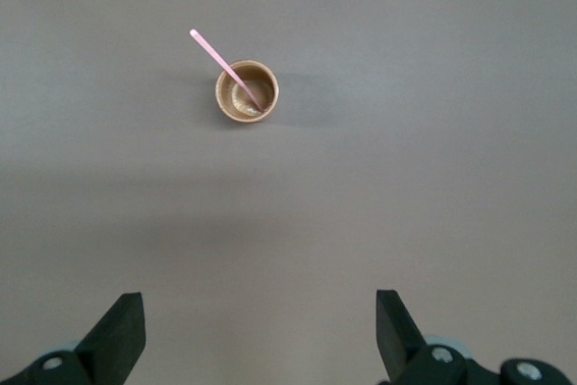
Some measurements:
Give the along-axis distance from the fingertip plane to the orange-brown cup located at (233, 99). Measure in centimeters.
Estimated 41.1cm.

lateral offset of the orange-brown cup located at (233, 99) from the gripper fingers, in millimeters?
It's 61mm to the left.

